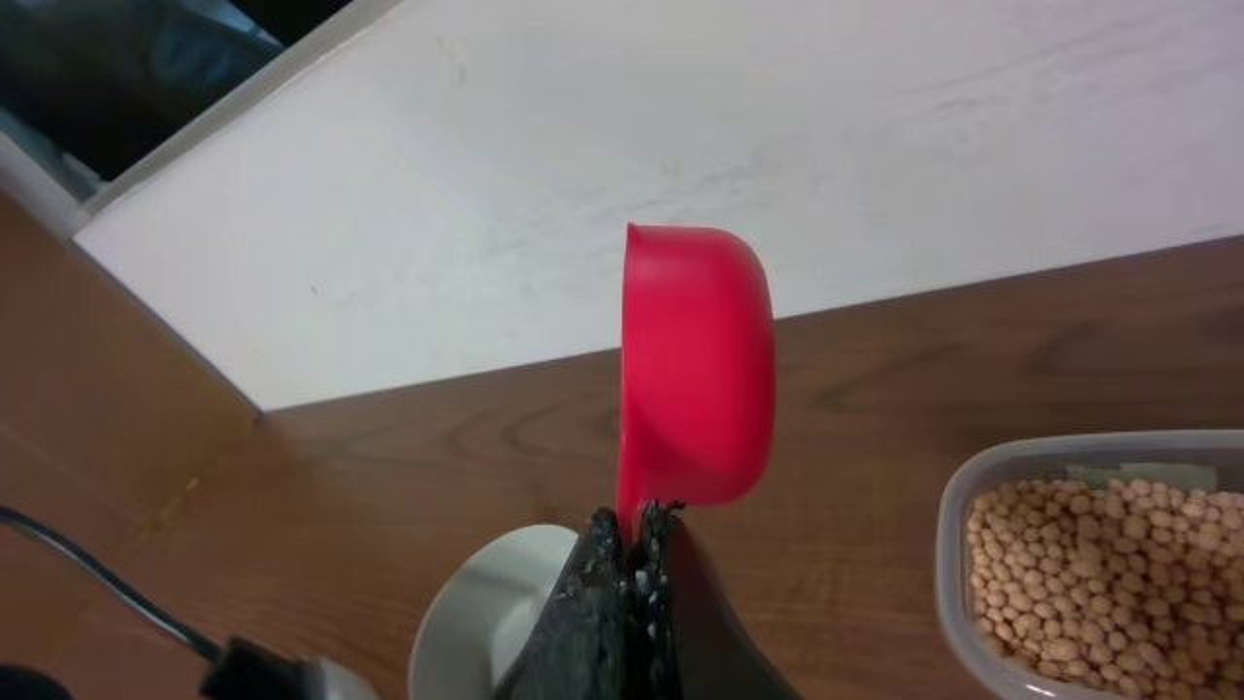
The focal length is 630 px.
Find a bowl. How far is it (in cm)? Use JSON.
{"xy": [486, 609], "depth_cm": 38.1}
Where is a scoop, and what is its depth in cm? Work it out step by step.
Pixel: (696, 312)
Edges: (694, 504), (702, 228)
Size in the image = √((702 − 694)² + (504 − 228)²) = 276 px
Physical size ≈ 4.8 cm
Distance from the camera = focal length × physical size / size in the image = 630 × 4.8 / 276 = 11.0 cm
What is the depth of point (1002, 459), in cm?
28.8
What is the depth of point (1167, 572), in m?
0.242
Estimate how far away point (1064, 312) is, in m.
0.419
